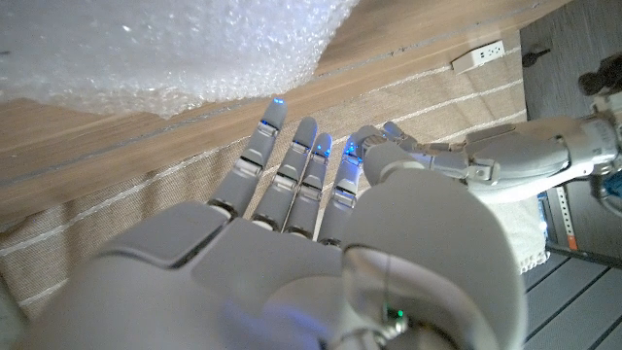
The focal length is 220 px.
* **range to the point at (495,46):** 65.3 cm
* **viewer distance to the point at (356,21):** 21.3 cm
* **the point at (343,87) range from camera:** 44.1 cm
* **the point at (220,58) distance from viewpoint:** 18.6 cm
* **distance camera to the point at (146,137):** 29.9 cm
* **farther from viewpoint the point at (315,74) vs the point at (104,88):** the point at (315,74)
